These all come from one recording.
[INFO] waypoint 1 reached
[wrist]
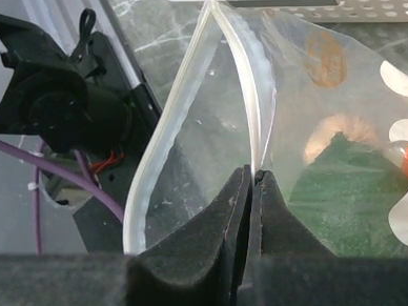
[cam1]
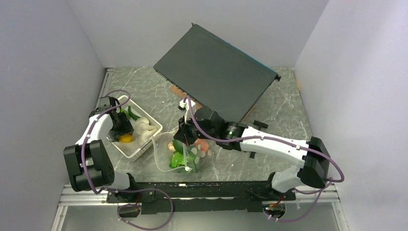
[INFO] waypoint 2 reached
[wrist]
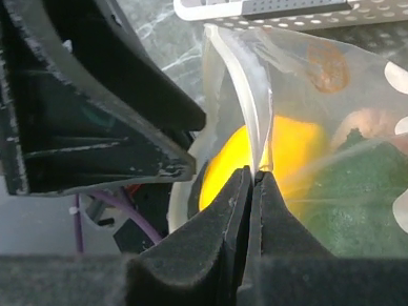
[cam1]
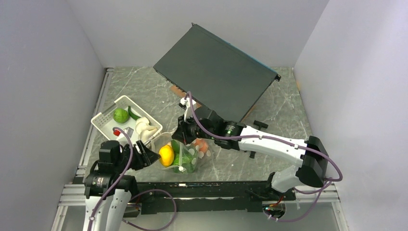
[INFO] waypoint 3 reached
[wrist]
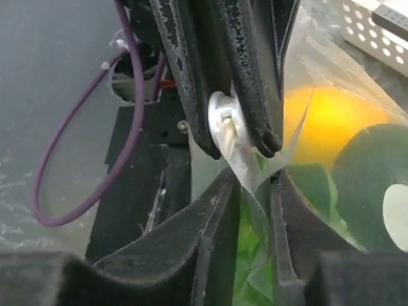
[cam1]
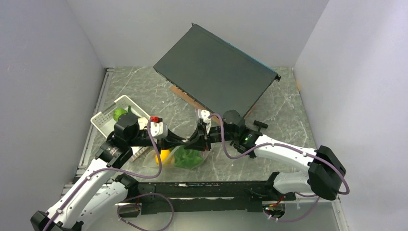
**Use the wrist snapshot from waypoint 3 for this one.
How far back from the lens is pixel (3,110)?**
Approximately 21.1 inches.

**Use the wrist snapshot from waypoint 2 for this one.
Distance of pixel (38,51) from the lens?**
Approximately 7.8 inches.

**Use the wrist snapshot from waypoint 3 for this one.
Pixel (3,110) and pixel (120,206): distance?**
The distance is about 8.2 inches.

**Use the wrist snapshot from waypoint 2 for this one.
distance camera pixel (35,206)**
Maybe 22.2 inches.

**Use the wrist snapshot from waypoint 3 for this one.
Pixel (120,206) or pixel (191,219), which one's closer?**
Pixel (191,219), I think.

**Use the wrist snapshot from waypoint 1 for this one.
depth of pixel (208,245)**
3.4 inches, roughly.

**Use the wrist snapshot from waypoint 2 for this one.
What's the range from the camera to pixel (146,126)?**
About 8.7 inches from the camera.

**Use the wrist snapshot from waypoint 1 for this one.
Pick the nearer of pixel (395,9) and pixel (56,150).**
Closer: pixel (395,9)

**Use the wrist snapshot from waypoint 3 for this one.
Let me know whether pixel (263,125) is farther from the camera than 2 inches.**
Yes.

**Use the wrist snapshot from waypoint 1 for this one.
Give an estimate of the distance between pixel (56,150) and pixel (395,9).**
I get 11.2 inches.

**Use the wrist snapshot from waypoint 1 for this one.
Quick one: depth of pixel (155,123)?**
About 17.2 inches.

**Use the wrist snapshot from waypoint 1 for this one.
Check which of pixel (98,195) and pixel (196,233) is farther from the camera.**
That's pixel (98,195).

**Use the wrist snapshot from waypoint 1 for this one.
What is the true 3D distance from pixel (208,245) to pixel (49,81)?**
Best guess: 11.3 inches.

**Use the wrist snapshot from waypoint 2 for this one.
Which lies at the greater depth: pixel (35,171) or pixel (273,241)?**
It would be pixel (35,171).

